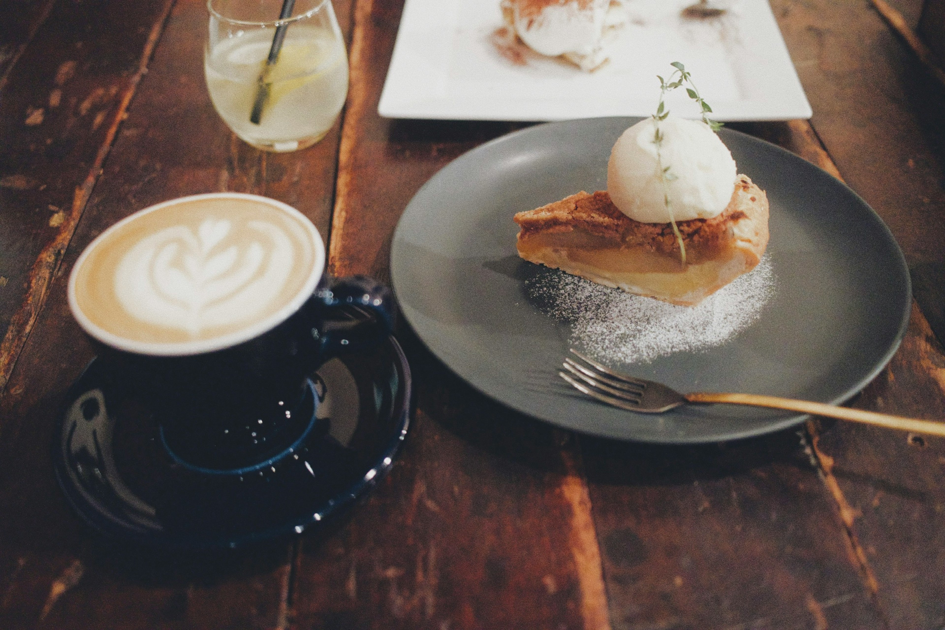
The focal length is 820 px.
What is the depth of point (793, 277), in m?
0.40
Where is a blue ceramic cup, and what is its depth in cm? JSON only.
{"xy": [224, 323], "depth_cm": 29.8}
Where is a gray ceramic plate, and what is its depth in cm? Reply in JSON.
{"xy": [527, 345], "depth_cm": 37.7}
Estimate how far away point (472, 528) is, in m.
0.32
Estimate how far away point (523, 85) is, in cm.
56.3
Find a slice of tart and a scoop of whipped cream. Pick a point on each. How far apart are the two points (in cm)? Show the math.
Slice of tart: at (647, 244), depth ≈ 42.3 cm
Scoop of whipped cream: at (684, 174), depth ≈ 40.0 cm
Difference across the image ≈ 3.5 cm
Depth difference = 42.3 - 40.0 = 2.3 cm
Distance = √(difference across the image² + depth difference²) = √(3.5² + 2.3²) = 4.2 cm
